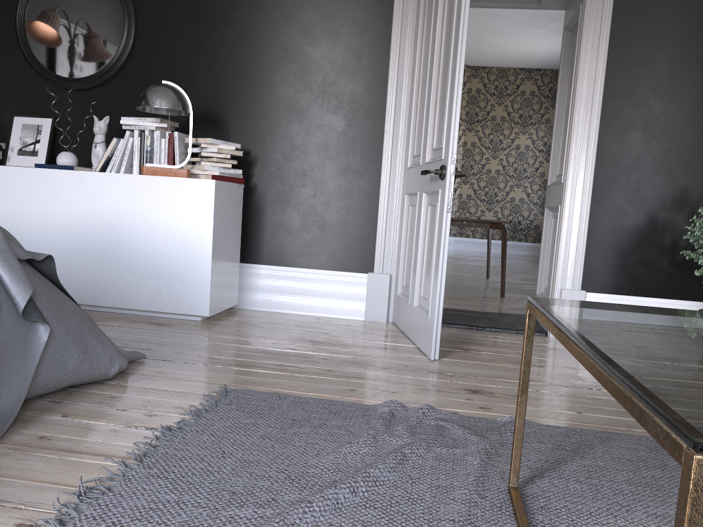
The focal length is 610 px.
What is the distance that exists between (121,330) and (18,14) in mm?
2619

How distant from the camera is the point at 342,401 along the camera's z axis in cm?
245

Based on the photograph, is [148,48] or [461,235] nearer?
[148,48]

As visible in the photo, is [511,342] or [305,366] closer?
[305,366]

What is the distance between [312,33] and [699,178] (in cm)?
271

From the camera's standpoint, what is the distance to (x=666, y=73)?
12.7 feet

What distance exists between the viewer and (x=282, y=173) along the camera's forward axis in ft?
14.0

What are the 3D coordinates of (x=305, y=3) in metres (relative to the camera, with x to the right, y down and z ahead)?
(-0.31, -1.85, 4.14)

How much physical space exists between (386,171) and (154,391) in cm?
234

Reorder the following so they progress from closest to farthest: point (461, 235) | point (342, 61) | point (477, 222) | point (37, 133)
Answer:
point (342, 61) → point (37, 133) → point (477, 222) → point (461, 235)

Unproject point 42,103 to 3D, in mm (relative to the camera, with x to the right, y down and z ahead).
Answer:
(-2266, -1262, 4470)

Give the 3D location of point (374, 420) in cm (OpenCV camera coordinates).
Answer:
(8, 53, 220)

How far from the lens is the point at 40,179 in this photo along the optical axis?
383 cm

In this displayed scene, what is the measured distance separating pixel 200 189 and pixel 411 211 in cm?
134

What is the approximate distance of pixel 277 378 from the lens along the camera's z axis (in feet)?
8.85

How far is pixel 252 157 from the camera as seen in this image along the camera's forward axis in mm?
4295

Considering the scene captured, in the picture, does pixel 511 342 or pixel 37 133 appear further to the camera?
pixel 37 133

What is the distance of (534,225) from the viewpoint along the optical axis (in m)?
12.8

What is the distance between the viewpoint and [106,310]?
3.91 metres

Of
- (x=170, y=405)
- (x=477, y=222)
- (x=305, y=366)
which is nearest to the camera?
(x=170, y=405)

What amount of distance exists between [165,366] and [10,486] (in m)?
1.22

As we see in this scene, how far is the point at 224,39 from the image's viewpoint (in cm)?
424

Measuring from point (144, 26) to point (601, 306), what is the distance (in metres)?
3.93
